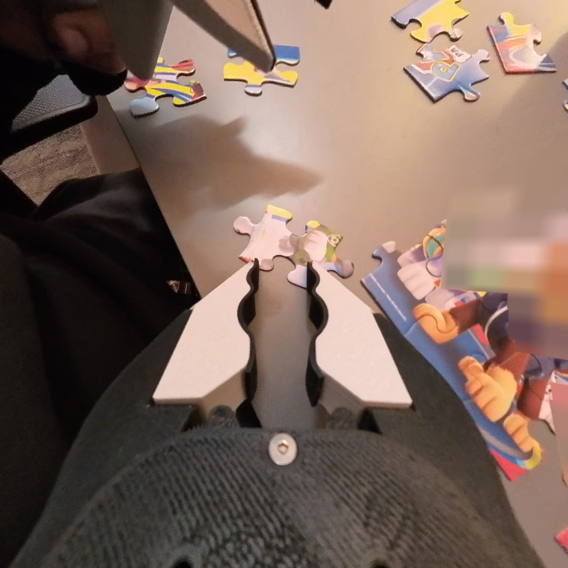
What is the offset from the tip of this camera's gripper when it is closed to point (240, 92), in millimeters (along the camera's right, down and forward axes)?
(-35, -142, 42)

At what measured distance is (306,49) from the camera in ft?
0.68

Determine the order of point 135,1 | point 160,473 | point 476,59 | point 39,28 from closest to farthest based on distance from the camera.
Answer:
1. point 160,473
2. point 135,1
3. point 39,28
4. point 476,59

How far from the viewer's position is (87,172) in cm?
99.4

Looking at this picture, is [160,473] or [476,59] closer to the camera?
[160,473]

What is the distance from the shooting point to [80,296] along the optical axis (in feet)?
0.51

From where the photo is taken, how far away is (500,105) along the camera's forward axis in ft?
0.64

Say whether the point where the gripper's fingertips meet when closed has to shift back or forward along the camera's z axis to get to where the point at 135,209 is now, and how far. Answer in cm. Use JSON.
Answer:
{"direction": "forward", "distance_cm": 9.9}

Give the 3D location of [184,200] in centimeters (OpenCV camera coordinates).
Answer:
(-7.1, -5.9, 16.9)

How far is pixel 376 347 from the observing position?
3.07 inches

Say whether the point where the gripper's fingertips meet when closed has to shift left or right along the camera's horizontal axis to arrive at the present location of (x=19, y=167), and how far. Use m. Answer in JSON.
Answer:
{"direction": "left", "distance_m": 1.103}

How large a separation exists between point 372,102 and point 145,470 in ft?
0.84

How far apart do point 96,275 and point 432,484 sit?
211 millimetres

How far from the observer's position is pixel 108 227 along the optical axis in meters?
0.24

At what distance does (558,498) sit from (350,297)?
0.16m

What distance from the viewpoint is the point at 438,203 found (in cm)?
17.1

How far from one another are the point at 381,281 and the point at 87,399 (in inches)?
7.23

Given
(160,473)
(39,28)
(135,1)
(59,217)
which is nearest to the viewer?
(160,473)

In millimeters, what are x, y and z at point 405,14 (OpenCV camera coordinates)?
(111, -246, 217)

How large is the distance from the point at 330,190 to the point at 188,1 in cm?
11.9

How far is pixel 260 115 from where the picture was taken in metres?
0.19

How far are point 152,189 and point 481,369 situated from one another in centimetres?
24.5

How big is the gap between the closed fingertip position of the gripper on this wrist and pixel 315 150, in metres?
0.10

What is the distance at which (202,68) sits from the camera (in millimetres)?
199

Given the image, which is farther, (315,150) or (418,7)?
(418,7)

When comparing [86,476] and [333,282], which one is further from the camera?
[333,282]

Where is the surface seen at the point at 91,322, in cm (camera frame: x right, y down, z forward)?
(-12.0, 2.4, 14.9)
